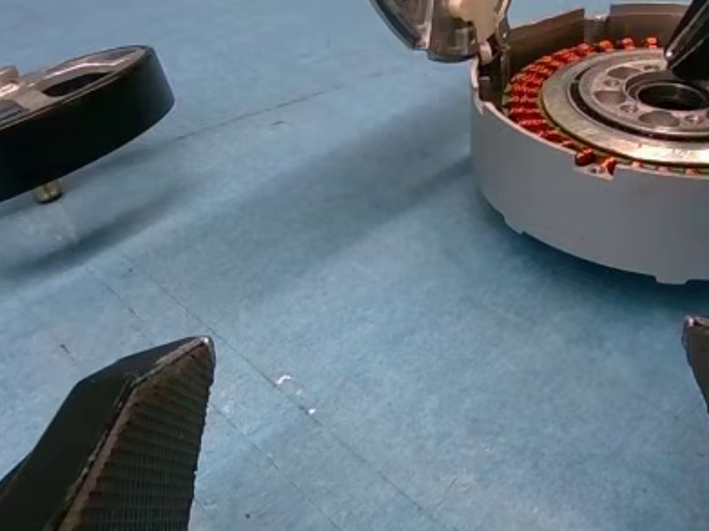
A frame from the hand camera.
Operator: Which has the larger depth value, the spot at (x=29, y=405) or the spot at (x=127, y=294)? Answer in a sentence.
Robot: In terms of distance to the camera, between the spot at (x=29, y=405) and the spot at (x=127, y=294) the larger belongs to the spot at (x=127, y=294).
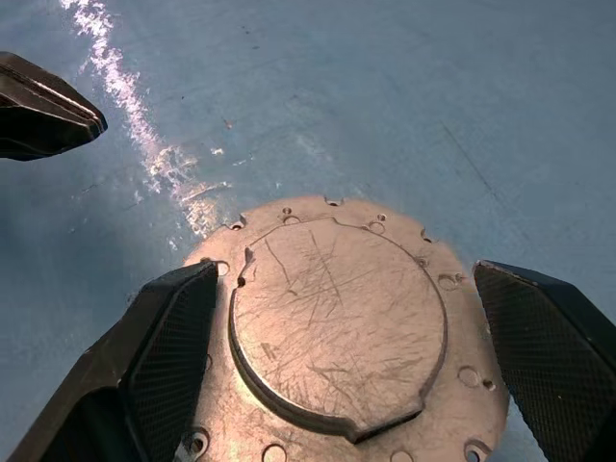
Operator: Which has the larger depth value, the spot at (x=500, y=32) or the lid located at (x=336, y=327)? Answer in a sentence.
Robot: In terms of distance to the camera, between the spot at (x=500, y=32) and the lid located at (x=336, y=327) the larger belongs to the spot at (x=500, y=32).
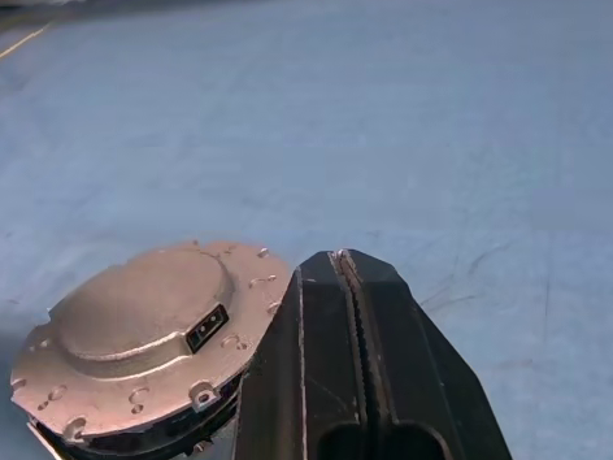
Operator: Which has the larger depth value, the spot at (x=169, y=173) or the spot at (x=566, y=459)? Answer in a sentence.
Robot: In terms of distance to the camera, between the spot at (x=169, y=173) and the spot at (x=566, y=459) the larger belongs to the spot at (x=169, y=173).
